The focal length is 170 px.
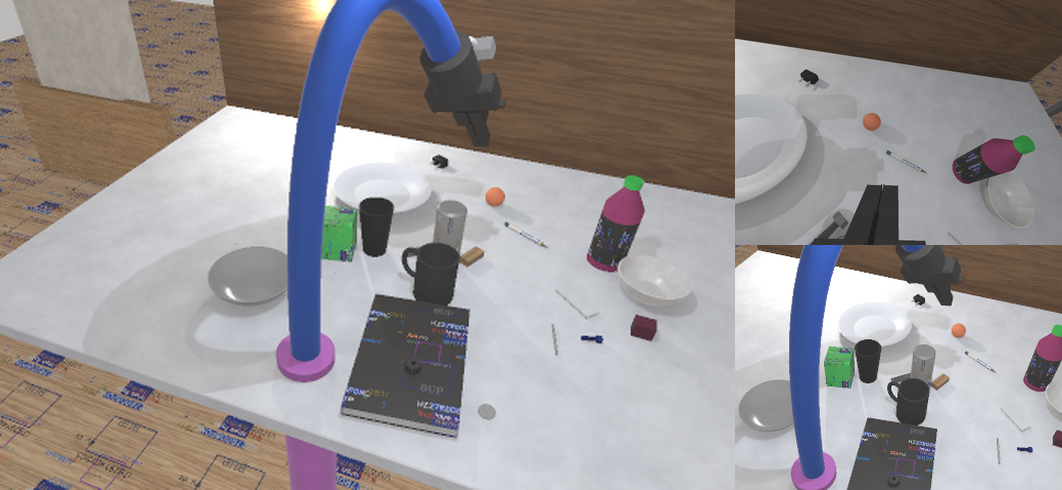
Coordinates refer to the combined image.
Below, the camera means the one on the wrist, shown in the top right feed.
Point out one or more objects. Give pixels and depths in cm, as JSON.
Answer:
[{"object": "bowl", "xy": [1010, 200], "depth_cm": 42.8}, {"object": "charger", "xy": [809, 77], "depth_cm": 42.4}, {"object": "pen", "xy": [905, 161], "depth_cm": 40.0}, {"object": "bolt", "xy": [835, 226], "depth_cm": 29.7}, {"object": "plate", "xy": [765, 143], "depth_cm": 34.3}, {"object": "bottle", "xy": [991, 159], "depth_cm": 32.0}]

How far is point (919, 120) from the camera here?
18.89 inches

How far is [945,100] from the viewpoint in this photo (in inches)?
21.49

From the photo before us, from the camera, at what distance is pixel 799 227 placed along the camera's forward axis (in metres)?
0.297

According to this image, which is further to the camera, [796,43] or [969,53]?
[969,53]

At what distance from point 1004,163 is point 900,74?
37.9 cm

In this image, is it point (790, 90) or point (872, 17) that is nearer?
point (790, 90)

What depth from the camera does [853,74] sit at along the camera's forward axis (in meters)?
0.496

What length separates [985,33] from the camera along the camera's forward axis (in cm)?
52.6

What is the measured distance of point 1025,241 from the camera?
1.288 feet

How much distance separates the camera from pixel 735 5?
0.397 metres

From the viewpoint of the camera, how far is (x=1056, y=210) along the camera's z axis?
45.8 cm

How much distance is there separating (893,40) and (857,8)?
0.423 feet

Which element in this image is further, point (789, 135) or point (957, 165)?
point (957, 165)

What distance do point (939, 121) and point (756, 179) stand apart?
0.432 m

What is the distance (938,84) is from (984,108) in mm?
177

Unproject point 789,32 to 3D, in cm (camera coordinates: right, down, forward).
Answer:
(-29.6, -24.4, 46.3)

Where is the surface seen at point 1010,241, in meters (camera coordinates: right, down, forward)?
(0.250, 0.266, 0.384)
